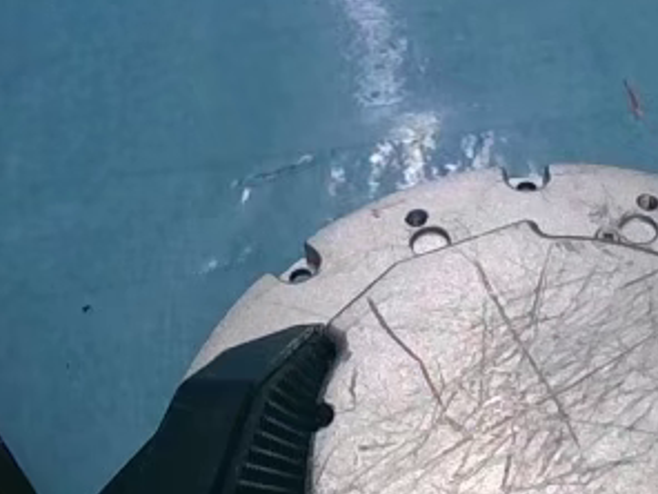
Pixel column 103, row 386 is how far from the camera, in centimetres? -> It's roughly 16.3 cm from the lens.
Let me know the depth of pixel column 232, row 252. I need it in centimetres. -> That's 17.5 cm.
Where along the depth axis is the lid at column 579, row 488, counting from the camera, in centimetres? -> Around 8.3 cm.
